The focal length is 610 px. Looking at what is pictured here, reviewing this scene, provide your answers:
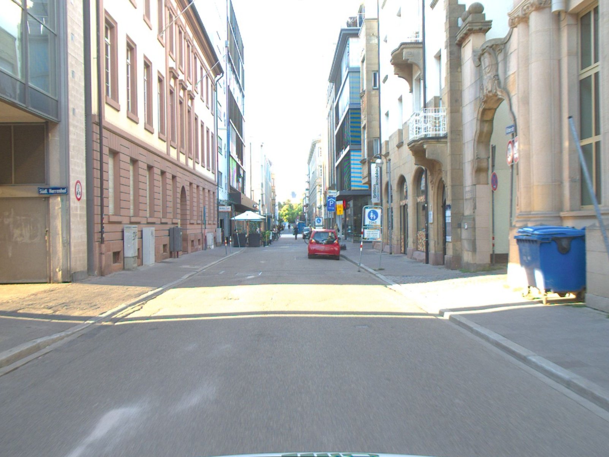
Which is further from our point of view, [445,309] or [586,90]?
[586,90]

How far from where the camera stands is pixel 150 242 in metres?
24.7

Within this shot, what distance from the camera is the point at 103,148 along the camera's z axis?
1910cm

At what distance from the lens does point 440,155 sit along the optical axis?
67.5ft

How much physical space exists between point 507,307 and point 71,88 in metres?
12.8

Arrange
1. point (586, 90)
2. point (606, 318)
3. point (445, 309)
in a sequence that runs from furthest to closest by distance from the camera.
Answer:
point (586, 90) > point (445, 309) > point (606, 318)

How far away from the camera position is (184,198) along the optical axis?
1400 inches

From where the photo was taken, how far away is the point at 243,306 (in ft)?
41.4

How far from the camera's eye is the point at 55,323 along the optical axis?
10737 mm

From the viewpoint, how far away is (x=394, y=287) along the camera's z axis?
53.9 feet

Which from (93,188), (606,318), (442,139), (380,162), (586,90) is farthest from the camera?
(380,162)

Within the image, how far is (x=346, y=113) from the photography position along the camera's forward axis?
5368cm

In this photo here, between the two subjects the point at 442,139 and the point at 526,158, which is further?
the point at 442,139

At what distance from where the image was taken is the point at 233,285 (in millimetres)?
17042

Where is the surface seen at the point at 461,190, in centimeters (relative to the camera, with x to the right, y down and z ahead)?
(512, -119, 2006)

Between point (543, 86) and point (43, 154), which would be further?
point (43, 154)

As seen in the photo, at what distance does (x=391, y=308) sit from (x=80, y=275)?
31.8ft

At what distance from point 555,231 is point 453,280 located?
591 cm

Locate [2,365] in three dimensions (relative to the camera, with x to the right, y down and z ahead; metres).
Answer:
(-3.64, 1.56, 7.36)

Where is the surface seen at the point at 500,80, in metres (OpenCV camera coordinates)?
(5.25, -3.78, 16.49)

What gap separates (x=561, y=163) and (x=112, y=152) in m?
14.8

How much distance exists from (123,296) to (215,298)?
2.33 meters

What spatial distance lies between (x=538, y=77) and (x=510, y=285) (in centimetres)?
448
